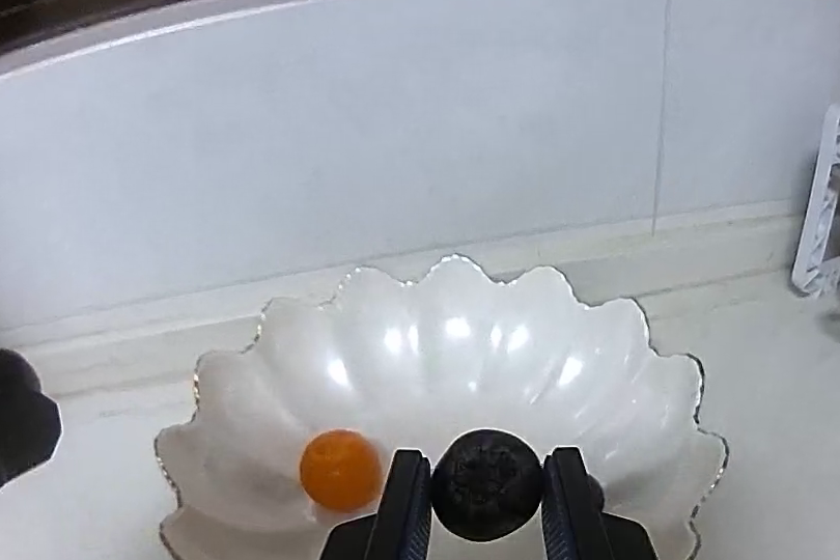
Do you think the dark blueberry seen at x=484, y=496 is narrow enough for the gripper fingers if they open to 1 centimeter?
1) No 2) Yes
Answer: 1)
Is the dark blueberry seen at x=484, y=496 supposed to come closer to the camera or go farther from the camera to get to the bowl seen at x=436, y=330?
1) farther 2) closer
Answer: 1)
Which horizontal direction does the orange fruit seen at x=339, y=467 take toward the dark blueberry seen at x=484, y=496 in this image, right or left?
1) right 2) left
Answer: 1)
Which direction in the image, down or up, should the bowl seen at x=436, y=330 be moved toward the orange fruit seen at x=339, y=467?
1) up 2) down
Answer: 2)
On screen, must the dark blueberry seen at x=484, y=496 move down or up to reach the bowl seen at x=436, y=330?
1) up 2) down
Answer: 1)
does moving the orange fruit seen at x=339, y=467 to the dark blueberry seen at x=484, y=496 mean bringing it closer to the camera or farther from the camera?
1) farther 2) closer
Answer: 2)
